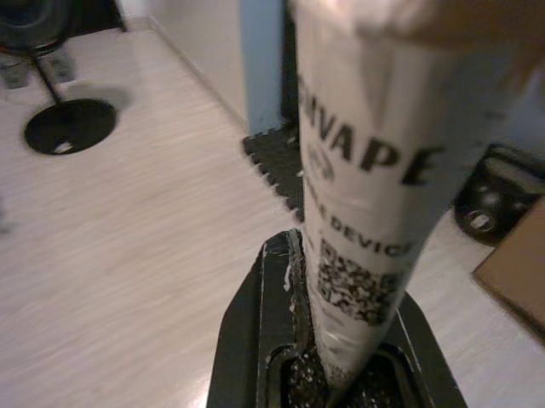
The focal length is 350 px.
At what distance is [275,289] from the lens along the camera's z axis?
0.223 ft

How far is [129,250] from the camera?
3.177 feet

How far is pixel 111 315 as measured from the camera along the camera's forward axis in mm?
871

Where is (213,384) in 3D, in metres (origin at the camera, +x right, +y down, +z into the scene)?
(-0.010, 0.031, 0.060)

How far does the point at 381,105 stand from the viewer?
0.122ft

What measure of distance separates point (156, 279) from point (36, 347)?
32.2 centimetres

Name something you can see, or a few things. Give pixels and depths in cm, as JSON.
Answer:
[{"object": "white printed packet", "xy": [367, 154], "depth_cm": 4.1}]

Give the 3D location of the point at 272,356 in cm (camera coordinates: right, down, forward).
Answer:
(0.0, 2.6, 6.0)

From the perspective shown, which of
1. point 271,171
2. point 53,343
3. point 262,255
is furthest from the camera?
point 271,171

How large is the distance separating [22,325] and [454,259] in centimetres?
116.4

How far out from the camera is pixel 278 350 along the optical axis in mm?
61

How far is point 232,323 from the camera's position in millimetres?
68

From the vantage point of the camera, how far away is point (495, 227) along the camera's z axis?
0.926 metres

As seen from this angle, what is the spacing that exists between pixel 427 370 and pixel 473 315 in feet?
3.176

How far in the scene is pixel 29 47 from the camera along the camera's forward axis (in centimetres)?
100.0

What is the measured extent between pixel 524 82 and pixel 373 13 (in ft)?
0.063

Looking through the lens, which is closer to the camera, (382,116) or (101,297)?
(382,116)

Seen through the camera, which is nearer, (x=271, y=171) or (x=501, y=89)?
(x=501, y=89)
